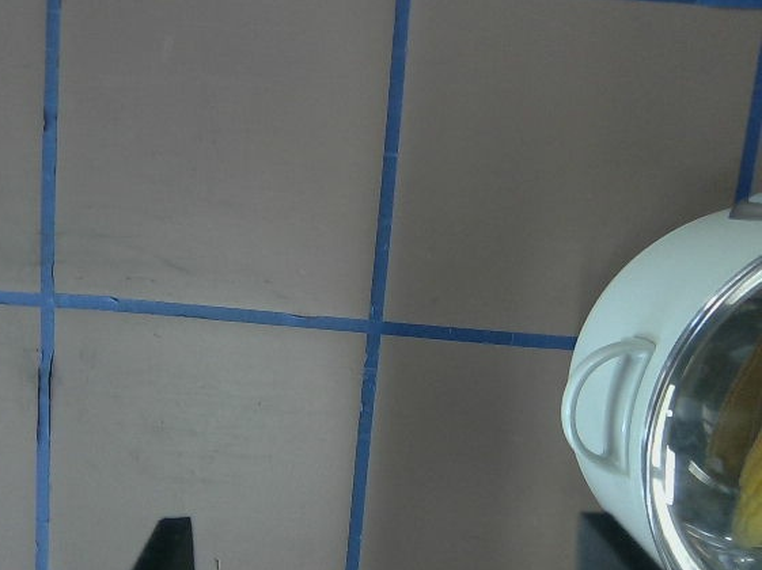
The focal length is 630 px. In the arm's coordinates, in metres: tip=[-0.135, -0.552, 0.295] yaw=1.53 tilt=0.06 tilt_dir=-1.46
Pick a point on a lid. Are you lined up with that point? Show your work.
Lid: at (702, 464)
Spot straight below the gripper: (372, 336)
Offset right in the image ≈ 0.209 m
Offset up in the image ≈ -0.075 m
Image right, in the arm's axes = (cos(yaw), sin(yaw)) = (cos(1.53), sin(1.53)) = (0.041, 0.999)
Image up, in the arm's axes = (-sin(yaw), cos(yaw)) = (-0.999, 0.041)
Move = offset right · image right + offset up · image up = 0.209 · (0.041, 0.999) + (-0.075) · (-0.999, 0.041) = (0.083, 0.206) m
Goal = tip + move = (-0.135, -0.552) + (0.083, 0.206) = (-0.052, -0.346) m
Length of the move = √(0.083² + 0.206²) = 0.222 m
Lined up (within 0.02 m)? 0.222 ≥ 0.02, so no
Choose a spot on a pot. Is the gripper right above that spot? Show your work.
Pot: at (663, 388)
Spot straight below the gripper: (372, 336)
Offset right in the image ≈ 0.140 m
Offset up in the image ≈ -0.002 m
Image right, in the arm's axes = (cos(yaw), sin(yaw)) = (cos(1.53), sin(1.53)) = (0.041, 0.999)
Image up, in the arm's axes = (-sin(yaw), cos(yaw)) = (-0.999, 0.041)
Move = offset right · image right + offset up · image up = 0.140 · (0.041, 0.999) + (-0.002) · (-0.999, 0.041) = (0.008, 0.140) m
Goal = tip + move = (-0.135, -0.552) + (0.008, 0.140) = (-0.127, -0.412) m
Length of the move = √(0.008² + 0.140²) = 0.140 m
Lined up (within 0.02 m)? 0.140 ≥ 0.02, so no
